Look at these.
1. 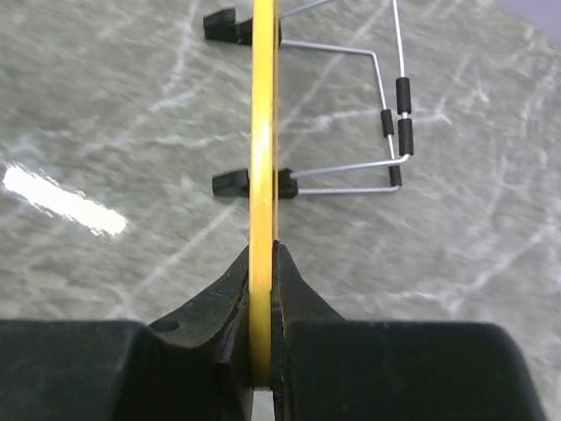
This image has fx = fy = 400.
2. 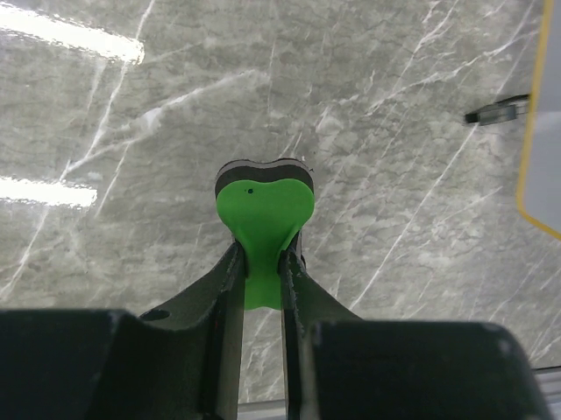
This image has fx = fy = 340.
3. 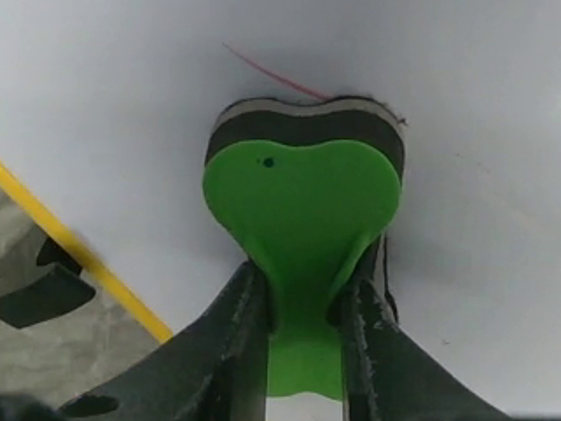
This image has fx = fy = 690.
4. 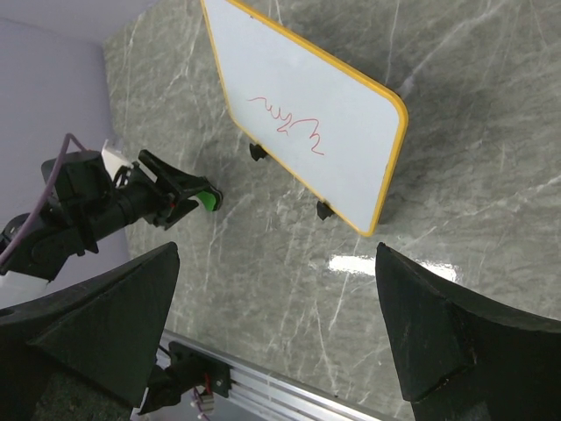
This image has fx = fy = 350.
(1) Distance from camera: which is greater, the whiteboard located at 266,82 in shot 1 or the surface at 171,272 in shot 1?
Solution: The surface at 171,272 in shot 1
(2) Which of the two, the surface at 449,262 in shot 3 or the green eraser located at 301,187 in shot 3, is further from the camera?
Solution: The surface at 449,262 in shot 3
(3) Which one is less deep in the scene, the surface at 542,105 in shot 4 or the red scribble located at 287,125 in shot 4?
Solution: The surface at 542,105 in shot 4
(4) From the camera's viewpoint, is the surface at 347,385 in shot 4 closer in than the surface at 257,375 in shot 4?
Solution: Yes
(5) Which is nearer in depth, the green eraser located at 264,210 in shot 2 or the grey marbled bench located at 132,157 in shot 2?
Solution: The green eraser
